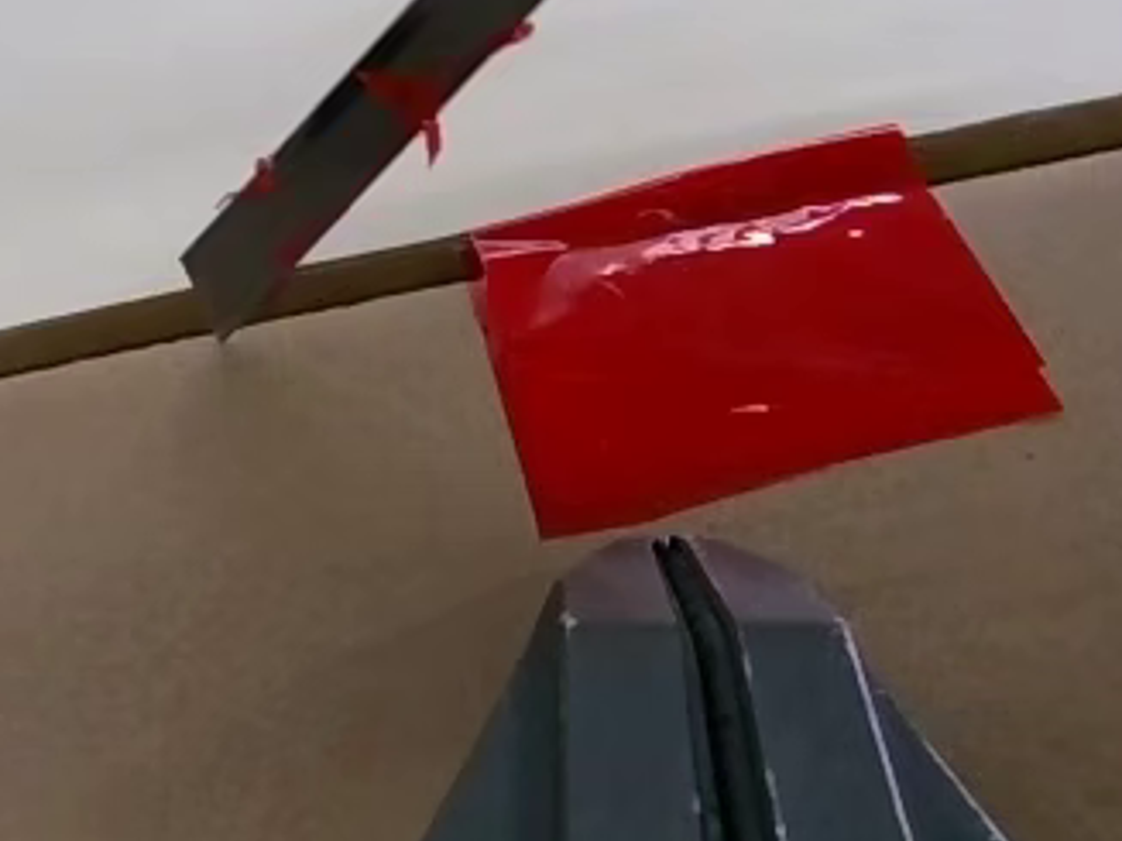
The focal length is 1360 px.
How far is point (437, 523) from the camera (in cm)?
11.2
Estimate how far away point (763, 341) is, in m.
0.122
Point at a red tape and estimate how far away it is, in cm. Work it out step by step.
Pixel: (725, 331)
Opposite edges: (504, 392), (977, 262)
Size in the image = sqrt((977 - 504)**2 + (392 - 262)**2) = 491 px
Actual size ~ 4.6 cm
Depth = focal length * actual size / size in the image = 1360 * 4.6 / 491 = 12.7 cm
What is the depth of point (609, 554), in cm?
10.1
